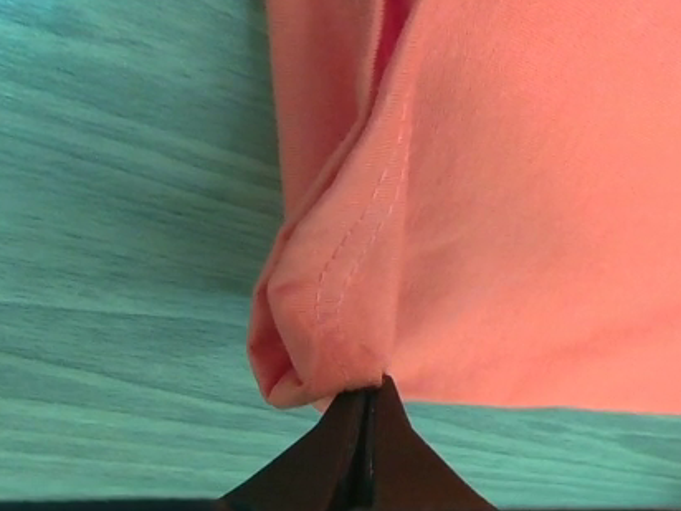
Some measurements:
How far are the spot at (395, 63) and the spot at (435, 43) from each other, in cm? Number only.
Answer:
0.9
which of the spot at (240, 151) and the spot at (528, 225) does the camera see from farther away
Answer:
spot at (528, 225)
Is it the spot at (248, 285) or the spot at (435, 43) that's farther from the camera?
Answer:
spot at (248, 285)
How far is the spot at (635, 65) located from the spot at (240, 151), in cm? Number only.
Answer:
8.5
